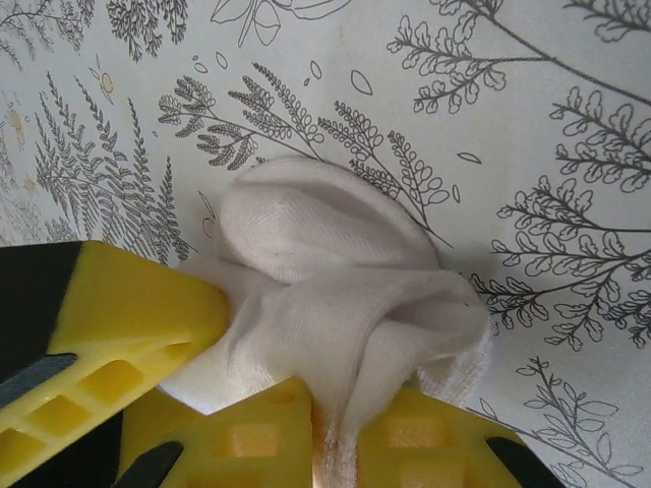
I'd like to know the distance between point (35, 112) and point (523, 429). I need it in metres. 0.262 m
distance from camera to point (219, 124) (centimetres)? 12.2 cm
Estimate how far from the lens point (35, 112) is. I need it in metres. 0.211 m
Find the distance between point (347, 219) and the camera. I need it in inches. 3.8 in
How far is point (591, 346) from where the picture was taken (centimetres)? 7.7 cm
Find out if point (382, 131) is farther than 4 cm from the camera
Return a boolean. True
